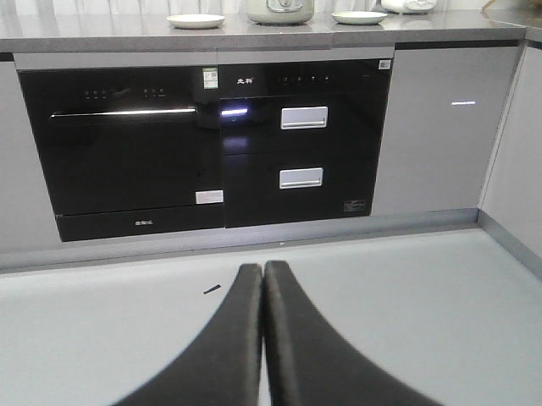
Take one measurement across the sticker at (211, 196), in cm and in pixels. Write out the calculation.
Physical size ≈ 9.8 cm
Edges: (195, 198), (222, 196)
Size in the image = sqrt((222 - 195)^2 + (198 - 196)^2) = 27 px
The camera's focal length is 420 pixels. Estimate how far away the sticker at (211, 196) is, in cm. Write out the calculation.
Depth = focal length * physical size / size in the image = 420 * 9.8 / 27 = 152.4 cm
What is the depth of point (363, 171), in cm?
159.1
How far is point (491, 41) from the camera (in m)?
1.417
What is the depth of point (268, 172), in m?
1.526
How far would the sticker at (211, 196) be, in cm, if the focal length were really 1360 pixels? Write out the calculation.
Depth = focal length * physical size / size in the image = 1360 * 9.8 / 27 = 493.6 cm
